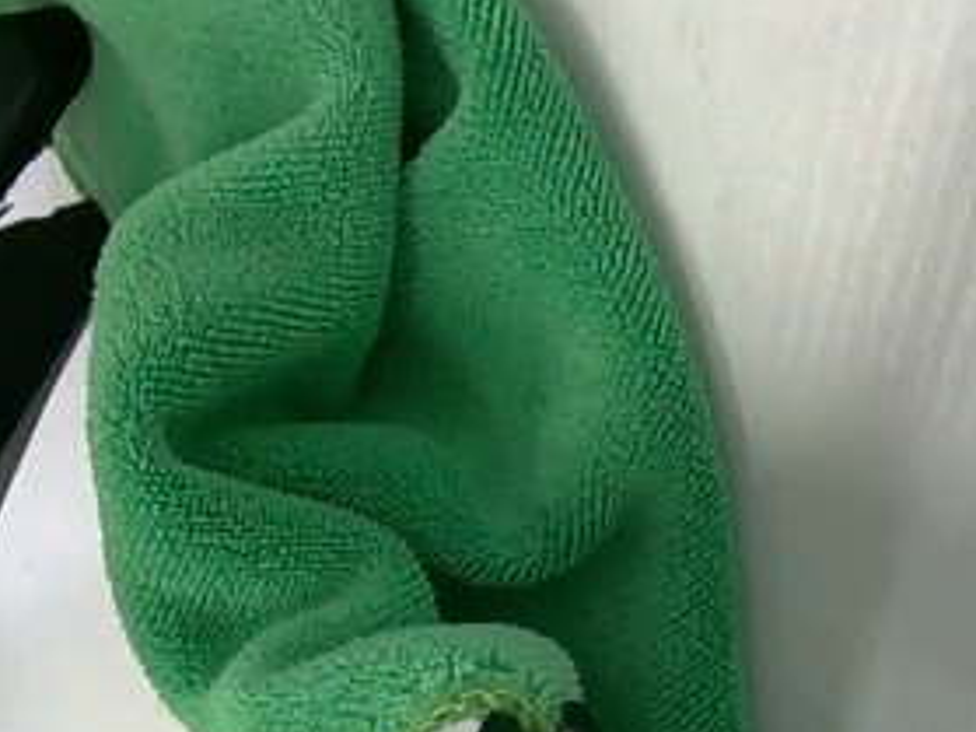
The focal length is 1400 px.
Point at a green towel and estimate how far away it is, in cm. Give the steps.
Position in the image: (407, 344)
Opposite edges: (92, 378), (596, 133)
Apparent size = sqrt((596 - 92)^2 + (378 - 133)^2) = 560 px
True size ≈ 6.9 cm
Distance from the camera = focal length * true size / apparent size = 1400 * 6.9 / 560 = 17.2 cm
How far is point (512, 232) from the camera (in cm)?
17.6
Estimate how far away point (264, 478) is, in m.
0.179
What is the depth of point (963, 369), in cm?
15.1
